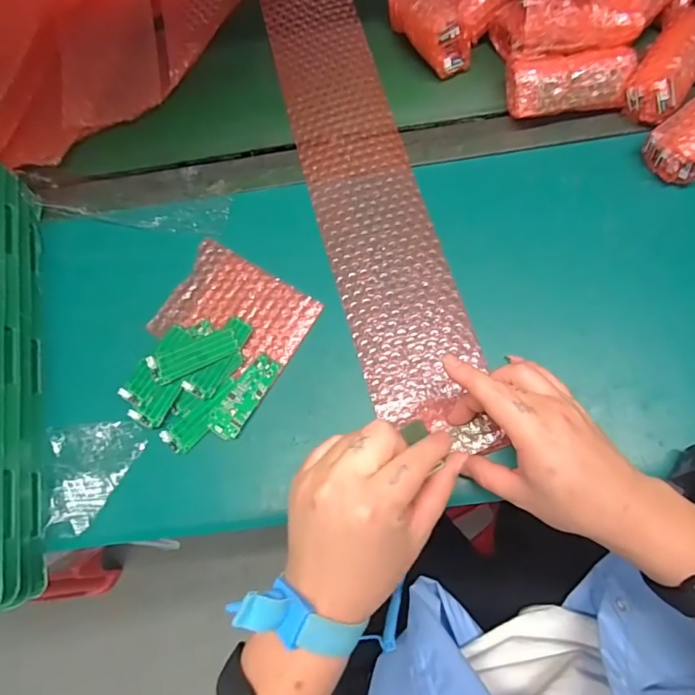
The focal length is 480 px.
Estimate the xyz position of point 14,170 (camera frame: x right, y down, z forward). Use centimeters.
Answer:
(-31.3, -16.8, 48.3)

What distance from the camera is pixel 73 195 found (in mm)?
485

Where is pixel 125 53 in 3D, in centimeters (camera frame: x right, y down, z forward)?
(-22.0, -29.5, 50.1)

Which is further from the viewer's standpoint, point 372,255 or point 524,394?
point 372,255

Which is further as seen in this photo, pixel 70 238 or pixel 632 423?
pixel 70 238

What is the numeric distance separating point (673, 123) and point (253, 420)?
415mm

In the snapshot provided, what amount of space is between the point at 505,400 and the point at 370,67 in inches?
14.12

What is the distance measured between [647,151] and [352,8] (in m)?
0.33

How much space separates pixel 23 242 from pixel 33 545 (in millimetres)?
257

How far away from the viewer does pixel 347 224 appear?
1.413 feet

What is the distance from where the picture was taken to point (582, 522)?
0.30 meters

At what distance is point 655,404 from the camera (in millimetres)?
354

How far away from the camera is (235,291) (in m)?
0.43

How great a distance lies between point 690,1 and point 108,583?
1356 mm

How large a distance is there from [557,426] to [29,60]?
0.58m

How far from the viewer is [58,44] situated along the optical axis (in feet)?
1.64

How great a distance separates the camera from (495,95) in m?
0.45

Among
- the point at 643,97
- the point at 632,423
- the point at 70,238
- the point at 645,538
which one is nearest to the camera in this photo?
the point at 645,538

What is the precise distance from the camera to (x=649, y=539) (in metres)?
0.28

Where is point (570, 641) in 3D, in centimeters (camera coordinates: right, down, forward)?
(18.4, 24.2, 38.3)

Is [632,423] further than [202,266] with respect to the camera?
No

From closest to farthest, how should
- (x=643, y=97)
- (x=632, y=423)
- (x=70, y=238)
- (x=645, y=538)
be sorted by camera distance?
(x=645, y=538), (x=632, y=423), (x=643, y=97), (x=70, y=238)

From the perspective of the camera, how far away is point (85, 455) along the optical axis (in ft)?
1.35
